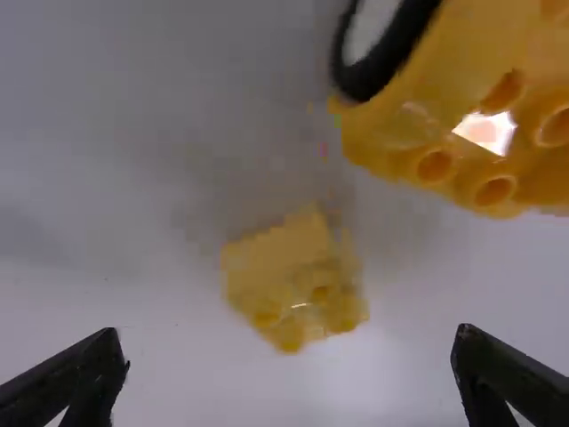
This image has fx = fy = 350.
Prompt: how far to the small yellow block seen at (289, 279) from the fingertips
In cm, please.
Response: 1.8 centimetres in a straight line.

